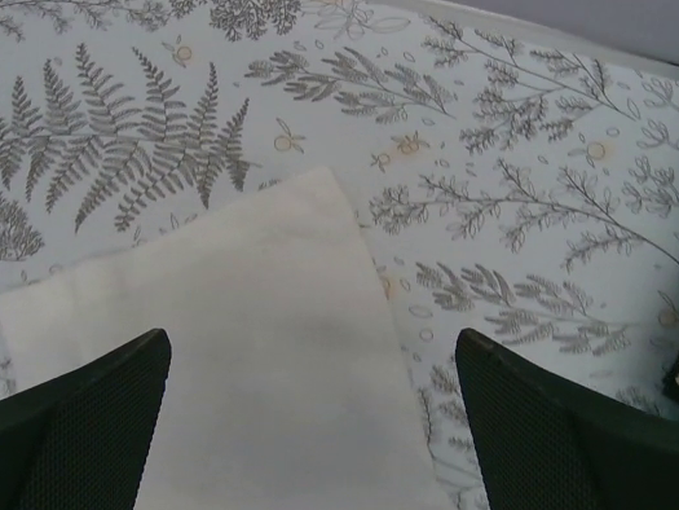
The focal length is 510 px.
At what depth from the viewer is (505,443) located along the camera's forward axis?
0.110 m

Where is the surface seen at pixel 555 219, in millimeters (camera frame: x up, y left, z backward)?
(17, -107, -257)

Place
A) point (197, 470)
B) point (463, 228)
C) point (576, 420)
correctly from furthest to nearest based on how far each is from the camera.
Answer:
point (463, 228)
point (197, 470)
point (576, 420)

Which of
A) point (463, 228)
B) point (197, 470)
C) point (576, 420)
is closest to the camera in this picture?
point (576, 420)

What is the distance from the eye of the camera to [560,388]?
0.324ft

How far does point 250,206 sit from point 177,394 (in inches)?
3.85

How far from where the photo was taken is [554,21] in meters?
0.276

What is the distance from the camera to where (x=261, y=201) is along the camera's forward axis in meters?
0.255

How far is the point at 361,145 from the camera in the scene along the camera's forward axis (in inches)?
10.29

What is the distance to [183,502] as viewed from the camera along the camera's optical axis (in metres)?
0.228

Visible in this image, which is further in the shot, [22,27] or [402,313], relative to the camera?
[22,27]

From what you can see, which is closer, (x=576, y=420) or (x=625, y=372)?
(x=576, y=420)

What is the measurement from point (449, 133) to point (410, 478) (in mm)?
170

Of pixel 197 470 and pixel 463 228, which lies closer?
pixel 197 470

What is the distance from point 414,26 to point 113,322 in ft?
0.713

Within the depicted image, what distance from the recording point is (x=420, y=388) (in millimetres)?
241

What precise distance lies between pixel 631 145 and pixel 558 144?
3.8 centimetres

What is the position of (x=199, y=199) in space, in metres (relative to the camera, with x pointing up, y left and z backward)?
(0.028, 0.070, -0.254)

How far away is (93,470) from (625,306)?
24.4 cm

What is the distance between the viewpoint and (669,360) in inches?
9.71

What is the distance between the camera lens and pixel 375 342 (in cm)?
24.4

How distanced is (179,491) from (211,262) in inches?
4.30

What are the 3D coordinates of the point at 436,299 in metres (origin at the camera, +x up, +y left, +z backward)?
(-0.022, -0.047, -0.249)
